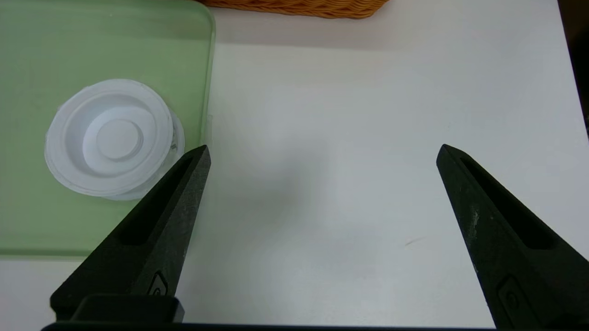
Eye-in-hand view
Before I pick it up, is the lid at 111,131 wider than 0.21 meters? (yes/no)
No

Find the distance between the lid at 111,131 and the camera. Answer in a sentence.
The camera sees the lid at 111,131 at a depth of 26.6 centimeters.

